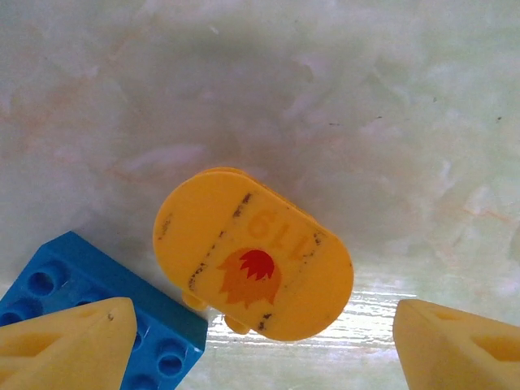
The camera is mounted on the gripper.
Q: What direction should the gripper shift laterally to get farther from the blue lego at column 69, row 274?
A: Right.
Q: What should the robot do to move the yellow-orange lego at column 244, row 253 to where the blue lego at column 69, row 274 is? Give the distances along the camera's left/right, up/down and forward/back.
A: Left by 2.2 in / down by 0.3 in / forward by 0.4 in.
